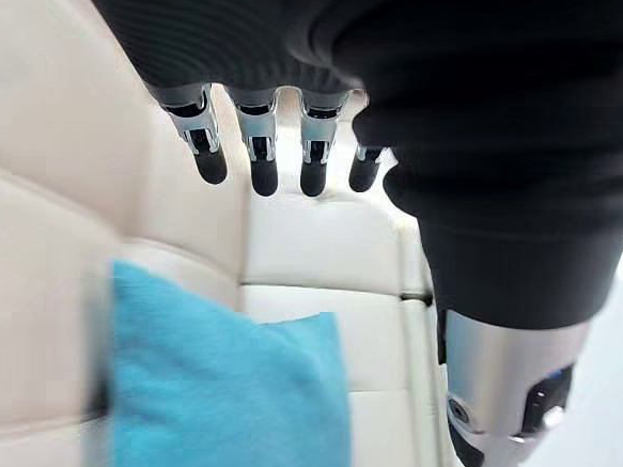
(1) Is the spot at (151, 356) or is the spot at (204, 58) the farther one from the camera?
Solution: the spot at (151, 356)
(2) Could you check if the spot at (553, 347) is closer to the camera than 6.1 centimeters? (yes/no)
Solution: no
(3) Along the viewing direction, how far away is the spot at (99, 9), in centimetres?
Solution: approx. 7.0 centimeters
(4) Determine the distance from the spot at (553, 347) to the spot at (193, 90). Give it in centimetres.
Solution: approx. 12.1 centimeters
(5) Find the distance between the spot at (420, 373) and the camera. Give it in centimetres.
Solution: approx. 59.6 centimeters
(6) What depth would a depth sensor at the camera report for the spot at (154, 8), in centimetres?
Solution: approx. 6.7 centimeters
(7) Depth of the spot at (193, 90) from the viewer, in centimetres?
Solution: approx. 10.0 centimeters
